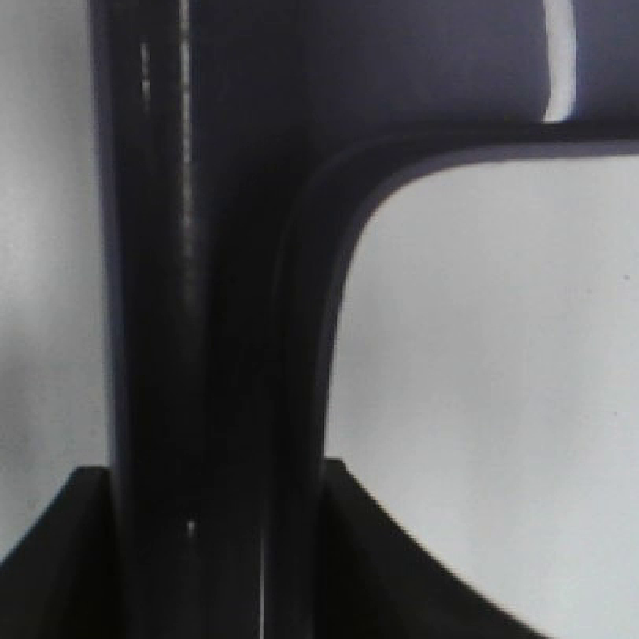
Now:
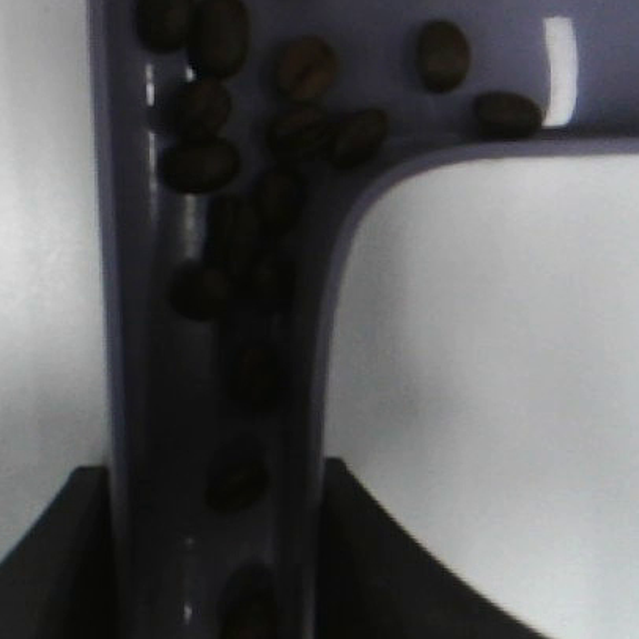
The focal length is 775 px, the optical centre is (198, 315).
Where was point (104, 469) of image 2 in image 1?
on the gripper
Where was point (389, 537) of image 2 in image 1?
on the gripper
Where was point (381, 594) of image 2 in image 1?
on the gripper
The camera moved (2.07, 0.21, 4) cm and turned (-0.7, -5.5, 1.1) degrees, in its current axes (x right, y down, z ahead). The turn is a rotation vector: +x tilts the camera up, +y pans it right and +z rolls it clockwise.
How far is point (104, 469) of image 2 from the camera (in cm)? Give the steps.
Same point in image 1: it moves with the camera, so can't triangulate
Estimated depth: about 11.4 cm
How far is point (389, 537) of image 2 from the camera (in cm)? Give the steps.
Same point in image 1: it moves with the camera, so can't triangulate
Estimated depth: about 9.6 cm
